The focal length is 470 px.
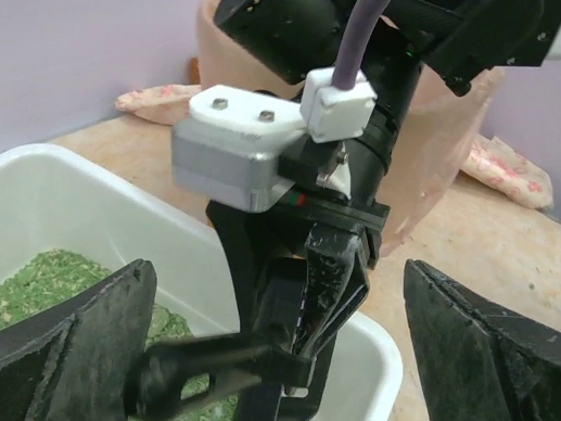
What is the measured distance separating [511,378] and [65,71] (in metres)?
0.76

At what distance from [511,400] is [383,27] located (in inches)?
8.76

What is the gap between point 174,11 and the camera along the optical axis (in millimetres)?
784

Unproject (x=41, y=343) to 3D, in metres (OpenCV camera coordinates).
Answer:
(-0.043, 0.024, 0.084)

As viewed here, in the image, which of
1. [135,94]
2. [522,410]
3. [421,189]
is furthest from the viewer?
[135,94]

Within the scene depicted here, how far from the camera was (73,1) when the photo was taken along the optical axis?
651mm

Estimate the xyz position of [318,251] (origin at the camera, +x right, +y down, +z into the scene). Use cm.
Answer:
(1.6, 1.7, 20.2)

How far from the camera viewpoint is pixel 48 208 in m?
0.51

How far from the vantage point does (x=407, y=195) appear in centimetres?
42.9

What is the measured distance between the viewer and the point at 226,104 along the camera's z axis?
17.4cm

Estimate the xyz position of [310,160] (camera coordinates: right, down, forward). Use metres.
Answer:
(0.010, -0.017, 0.156)

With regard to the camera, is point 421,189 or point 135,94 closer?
point 421,189

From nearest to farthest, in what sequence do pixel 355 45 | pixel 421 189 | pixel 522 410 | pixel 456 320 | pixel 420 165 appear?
1. pixel 522 410
2. pixel 456 320
3. pixel 355 45
4. pixel 420 165
5. pixel 421 189

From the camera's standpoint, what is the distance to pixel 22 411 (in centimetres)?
7.6

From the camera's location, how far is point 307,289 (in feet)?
0.76

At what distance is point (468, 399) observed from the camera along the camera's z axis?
0.10 meters

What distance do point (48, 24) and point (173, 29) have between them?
0.22 metres

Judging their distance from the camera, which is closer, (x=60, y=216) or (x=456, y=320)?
(x=456, y=320)

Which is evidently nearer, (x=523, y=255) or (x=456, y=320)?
(x=456, y=320)

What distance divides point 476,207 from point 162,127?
0.53 metres

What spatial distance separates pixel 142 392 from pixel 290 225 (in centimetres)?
11.8

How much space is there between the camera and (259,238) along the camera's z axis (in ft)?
0.77

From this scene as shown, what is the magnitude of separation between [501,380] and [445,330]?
0.097 ft
